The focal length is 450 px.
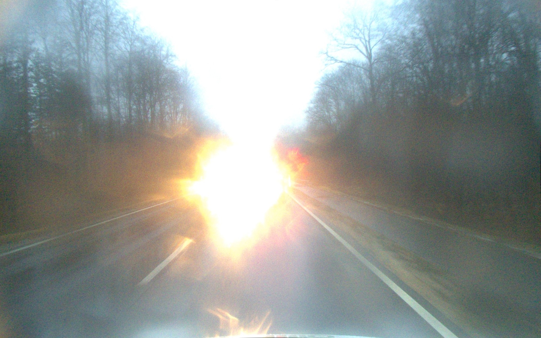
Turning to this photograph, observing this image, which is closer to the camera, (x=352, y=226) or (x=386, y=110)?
(x=352, y=226)

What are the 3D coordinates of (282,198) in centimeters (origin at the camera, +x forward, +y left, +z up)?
(2411, -42, -164)

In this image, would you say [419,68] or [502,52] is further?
[419,68]

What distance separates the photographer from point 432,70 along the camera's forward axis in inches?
925

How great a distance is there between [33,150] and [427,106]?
64.1 ft

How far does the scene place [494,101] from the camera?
57.0ft

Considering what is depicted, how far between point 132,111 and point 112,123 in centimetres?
553

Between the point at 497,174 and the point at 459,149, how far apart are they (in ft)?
24.8

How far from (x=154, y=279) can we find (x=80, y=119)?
3271cm

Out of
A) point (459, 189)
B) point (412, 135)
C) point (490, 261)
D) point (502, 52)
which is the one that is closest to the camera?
point (490, 261)

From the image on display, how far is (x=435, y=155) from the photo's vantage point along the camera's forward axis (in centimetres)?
2640

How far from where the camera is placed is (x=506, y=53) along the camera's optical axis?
17.2m

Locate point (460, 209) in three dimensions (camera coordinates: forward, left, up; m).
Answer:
(21.39, -8.73, -1.96)

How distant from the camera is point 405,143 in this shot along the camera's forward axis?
92.0ft

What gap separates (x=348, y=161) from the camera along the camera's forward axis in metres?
57.3

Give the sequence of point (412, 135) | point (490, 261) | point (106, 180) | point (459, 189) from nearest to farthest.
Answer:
point (490, 261) < point (459, 189) < point (412, 135) < point (106, 180)

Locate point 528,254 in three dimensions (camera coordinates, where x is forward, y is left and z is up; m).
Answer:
(8.98, -5.01, -1.66)

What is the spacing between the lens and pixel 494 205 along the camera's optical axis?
17.5 metres

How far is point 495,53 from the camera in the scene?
17.4 meters

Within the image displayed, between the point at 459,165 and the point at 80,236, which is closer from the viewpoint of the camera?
the point at 80,236

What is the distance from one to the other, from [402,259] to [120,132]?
3730 cm

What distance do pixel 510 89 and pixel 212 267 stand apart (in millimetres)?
16159

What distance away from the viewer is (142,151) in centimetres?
4323
